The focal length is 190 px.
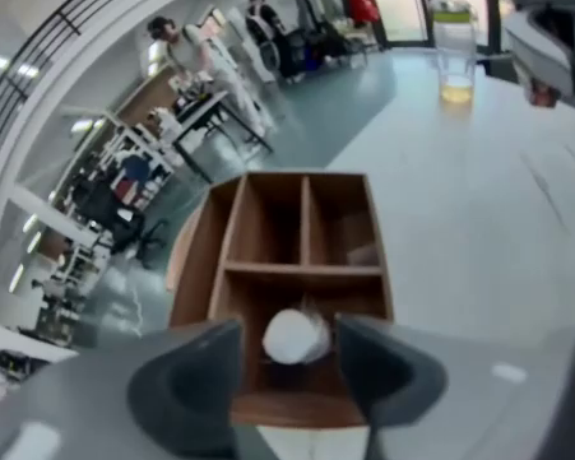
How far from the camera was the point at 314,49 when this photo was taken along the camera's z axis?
2.368m

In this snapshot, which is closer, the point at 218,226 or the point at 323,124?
the point at 218,226

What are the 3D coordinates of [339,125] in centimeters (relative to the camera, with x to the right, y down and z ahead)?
(50.1, -99.8, 165.5)

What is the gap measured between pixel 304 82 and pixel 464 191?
3.449 metres

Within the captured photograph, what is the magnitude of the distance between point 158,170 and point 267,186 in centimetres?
396.5

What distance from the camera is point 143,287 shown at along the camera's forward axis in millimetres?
1915

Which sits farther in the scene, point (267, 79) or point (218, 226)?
point (267, 79)

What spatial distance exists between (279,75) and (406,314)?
4.272 meters

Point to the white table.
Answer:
(477, 242)

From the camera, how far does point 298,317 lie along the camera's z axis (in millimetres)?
142

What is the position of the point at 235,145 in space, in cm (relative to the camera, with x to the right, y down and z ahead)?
(-69.8, -112.3, 237.4)

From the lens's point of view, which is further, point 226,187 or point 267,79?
point 267,79

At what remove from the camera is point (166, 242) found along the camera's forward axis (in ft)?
6.678

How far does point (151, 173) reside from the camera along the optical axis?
2.771m

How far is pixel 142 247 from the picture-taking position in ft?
6.641

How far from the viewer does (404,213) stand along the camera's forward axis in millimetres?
203

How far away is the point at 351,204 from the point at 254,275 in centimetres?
12.5

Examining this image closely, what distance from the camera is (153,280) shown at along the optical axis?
1.849m

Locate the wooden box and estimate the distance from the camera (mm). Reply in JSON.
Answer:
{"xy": [199, 266], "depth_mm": 178}
